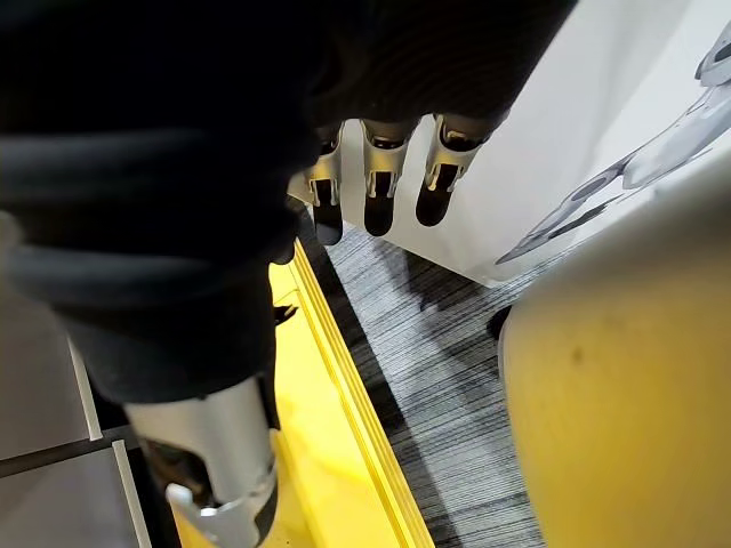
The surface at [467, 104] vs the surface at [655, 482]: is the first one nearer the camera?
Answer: Yes.
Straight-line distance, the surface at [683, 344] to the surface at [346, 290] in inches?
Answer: Roughly 24.1 inches.
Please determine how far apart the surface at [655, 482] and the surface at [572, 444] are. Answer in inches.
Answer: Roughly 1.0 inches.
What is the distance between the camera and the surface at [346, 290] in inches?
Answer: Roughly 26.9 inches.
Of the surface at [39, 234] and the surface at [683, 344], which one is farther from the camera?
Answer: The surface at [683, 344].
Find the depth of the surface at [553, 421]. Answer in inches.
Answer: Roughly 5.3 inches.
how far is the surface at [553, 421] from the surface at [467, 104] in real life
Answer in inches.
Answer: Roughly 4.8 inches.
